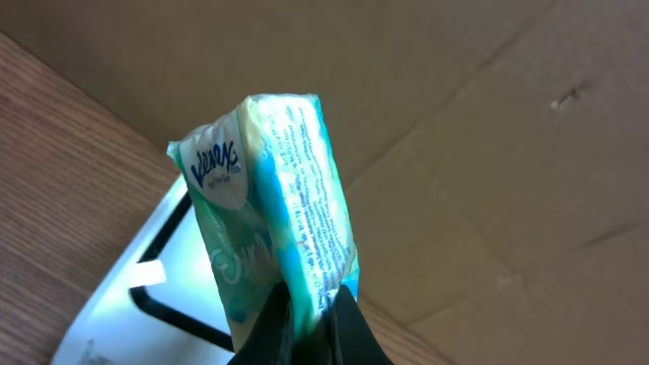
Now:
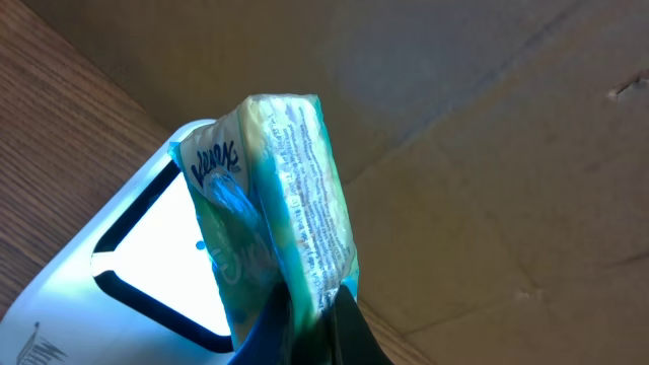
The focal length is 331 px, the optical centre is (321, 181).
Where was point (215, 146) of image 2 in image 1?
on the gripper
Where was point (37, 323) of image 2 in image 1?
[91, 340]
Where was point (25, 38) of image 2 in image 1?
[41, 89]
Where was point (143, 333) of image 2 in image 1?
[175, 342]
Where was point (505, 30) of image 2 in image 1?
[459, 57]
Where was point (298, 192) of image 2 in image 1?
moved
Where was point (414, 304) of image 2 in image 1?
[410, 296]
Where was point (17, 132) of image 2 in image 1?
[45, 176]
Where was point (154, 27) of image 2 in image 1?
[153, 69]
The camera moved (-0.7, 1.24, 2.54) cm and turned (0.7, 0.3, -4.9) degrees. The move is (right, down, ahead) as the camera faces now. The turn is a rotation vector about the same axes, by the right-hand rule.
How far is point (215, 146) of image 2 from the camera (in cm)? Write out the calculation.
Same point in image 1: it moves with the camera, so can't triangulate
Depth by eye ≈ 8.6 cm
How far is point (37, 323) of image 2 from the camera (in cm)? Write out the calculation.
Same point in image 1: (91, 340)
Lens distortion: small
Without the rotation = (91, 340) rotated by (-0.7, -0.3, 4.9) degrees = (74, 325)
Disparity in x = 74 - 37 = 37 px
Pixels from centre = 74 - 321 = -247 px
Depth = (focal length * move right - pixels from centre * move ahead) / disparity = (331 * (-0.7) - (-247) * 2.54) / 37 = (-231.7 - (-627.38)) / 37 = 395.68 / 37 = 10.7 cm
